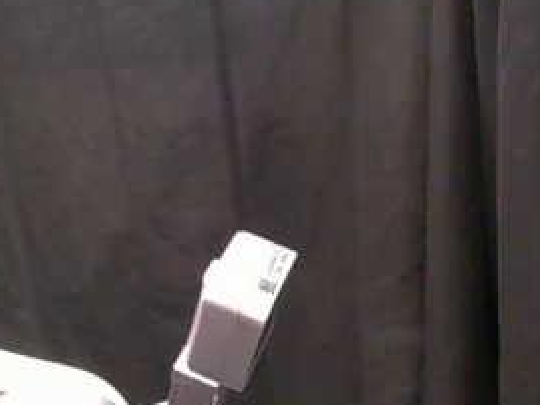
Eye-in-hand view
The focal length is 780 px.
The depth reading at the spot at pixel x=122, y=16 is 117.3 centimetres.
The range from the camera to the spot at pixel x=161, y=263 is 120.6 centimetres.
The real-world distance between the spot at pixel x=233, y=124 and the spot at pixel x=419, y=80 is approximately 28.3 centimetres.
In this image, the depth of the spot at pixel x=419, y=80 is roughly 105.6 centimetres.
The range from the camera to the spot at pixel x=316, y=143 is 116.2 centimetres.
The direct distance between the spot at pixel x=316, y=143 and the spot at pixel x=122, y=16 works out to 34.0 centimetres.
